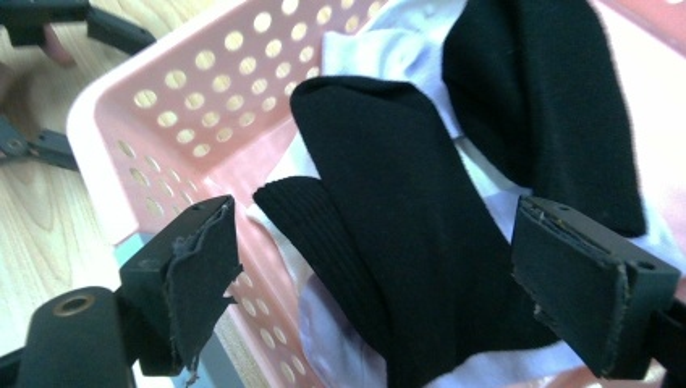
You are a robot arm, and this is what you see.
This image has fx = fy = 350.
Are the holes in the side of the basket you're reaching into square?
No, they're round.
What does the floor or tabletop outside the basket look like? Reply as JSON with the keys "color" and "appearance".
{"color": "light tan", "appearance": "wood grain"}
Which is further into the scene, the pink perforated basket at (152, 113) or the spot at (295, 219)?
pink perforated basket at (152, 113)
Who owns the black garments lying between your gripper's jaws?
I can't tell who owns them from this photo.
